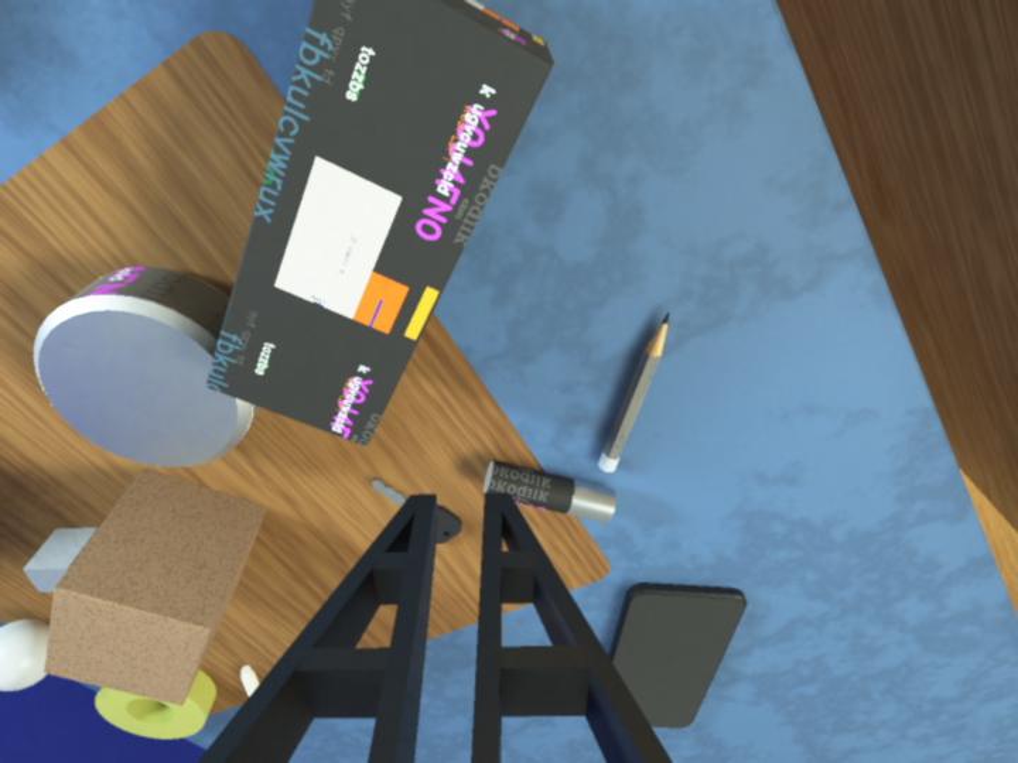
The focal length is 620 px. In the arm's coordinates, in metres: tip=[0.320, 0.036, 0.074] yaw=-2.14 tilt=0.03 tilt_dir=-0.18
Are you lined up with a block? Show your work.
Block: pixel (57, 557)
Spot straight below the gripper: (489, 226)
Error right in the image ≈ -0.232 m
Error up in the image ≈ -0.171 m
Image right, in the arm's axes = (cos(yaw), sin(yaw)) = (cos(-2.14), sin(-2.14)) = (-0.539, -0.842)
Image up, in the arm's axes = (-sin(yaw), cos(yaw)) = (0.842, -0.539)
Move = error right * image right + error up * image up = -0.232 * (-0.539, -0.842) + (-0.171) * (0.842, -0.539) = (-0.019, 0.288) m
New position = tip + move = (0.320, 0.036) + (-0.019, 0.288) = (0.301, 0.324) m
Length of the move = sqrt((-0.019)^2 + 0.288^2) = 0.289 m
Lined up (within 0.02 m)? 0.289 >= 0.02, so no
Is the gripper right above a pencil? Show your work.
Pencil: pixel (634, 399)
Spot straight below the gripper: (489, 226)
Error right in the image ≈ 0.065 m
Error up in the image ≈ -0.079 m
Image right, in the arm's axes = (cos(yaw), sin(yaw)) = (cos(-2.14), sin(-2.14)) = (-0.539, -0.842)
Image up, in the arm's axes = (-sin(yaw), cos(yaw)) = (0.842, -0.539)
Move = error right * image right + error up * image up = 0.065 * (-0.539, -0.842) + (-0.079) * (0.842, -0.539) = (-0.102, -0.012) m
New position = tip + move = (0.320, 0.036) + (-0.102, -0.012) = (0.218, 0.024) m
Length of the move = sqrt((-0.102)^2 + (-0.012)^2) = 0.103 m
Lined up (within 0.02 m)? 0.103 >= 0.02, so no
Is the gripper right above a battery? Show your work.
Battery: pixel (550, 491)
Spot straight below the gripper: (489, 226)
Error right in the image ≈ 0.027 m
Error up in the image ≈ -0.129 m
Image right, in the arm's axes = (cos(yaw), sin(yaw)) = (cos(-2.14), sin(-2.14)) = (-0.539, -0.842)
Image up, in the arm's axes = (-sin(yaw), cos(yaw)) = (0.842, -0.539)
Move = error right * image right + error up * image up = 0.027 * (-0.539, -0.842) + (-0.129) * (0.842, -0.539) = (-0.123, 0.047) m
New position = tip + move = (0.320, 0.036) + (-0.123, 0.047) = (0.197, 0.083) m
Length of the move = sqrt((-0.123)^2 + 0.047^2) = 0.132 m
Lined up (within 0.02 m)? 0.132 >= 0.02, so no
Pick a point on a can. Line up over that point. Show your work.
Can: pixel (142, 368)
Spot straight below the gripper: (489, 226)
Error right in the image ≈ -0.137 m
Error up in the image ≈ -0.044 m
Image right, in the arm's axes = (cos(yaw), sin(yaw)) = (cos(-2.14), sin(-2.14)) = (-0.539, -0.842)
Image up, in the arm's axes = (-sin(yaw), cos(yaw)) = (0.842, -0.539)
Move = error right * image right + error up * image up = -0.137 * (-0.539, -0.842) + (-0.044) * (0.842, -0.539) = (0.037, 0.139) m
New position = tip + move = (0.320, 0.036) + (0.037, 0.139) = (0.357, 0.175) m
Length of the move = sqrt(0.037^2 + 0.139^2) = 0.144 m
Already lined up (within 0.02 m)? 0.144 >= 0.02, so no
